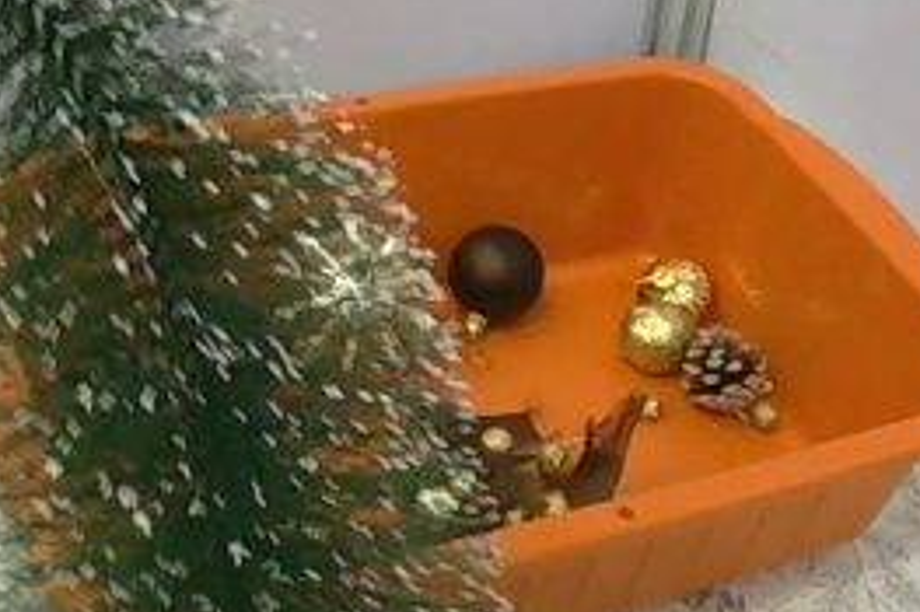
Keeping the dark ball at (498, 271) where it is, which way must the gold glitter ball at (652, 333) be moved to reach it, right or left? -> left
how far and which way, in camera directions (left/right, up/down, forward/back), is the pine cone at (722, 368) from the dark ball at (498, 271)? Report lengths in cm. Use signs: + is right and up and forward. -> [10, -5, -2]
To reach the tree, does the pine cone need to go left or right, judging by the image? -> left
